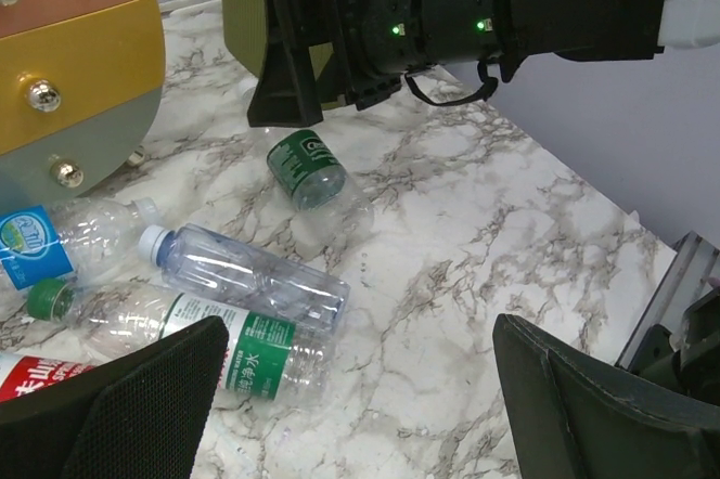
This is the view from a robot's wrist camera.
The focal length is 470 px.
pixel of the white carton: no white carton in this image
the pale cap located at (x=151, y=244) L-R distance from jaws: left 18 cm
